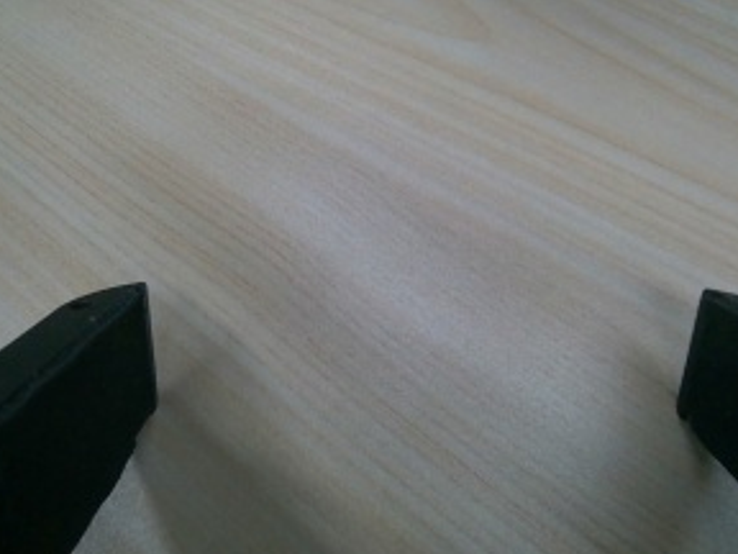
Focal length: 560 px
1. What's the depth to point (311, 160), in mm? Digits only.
122
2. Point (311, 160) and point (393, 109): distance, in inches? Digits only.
0.9
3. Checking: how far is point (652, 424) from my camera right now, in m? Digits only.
0.099
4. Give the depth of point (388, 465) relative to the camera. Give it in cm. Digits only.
9.5
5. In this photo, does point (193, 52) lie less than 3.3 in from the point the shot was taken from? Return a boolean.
False
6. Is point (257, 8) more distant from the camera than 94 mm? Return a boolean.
True
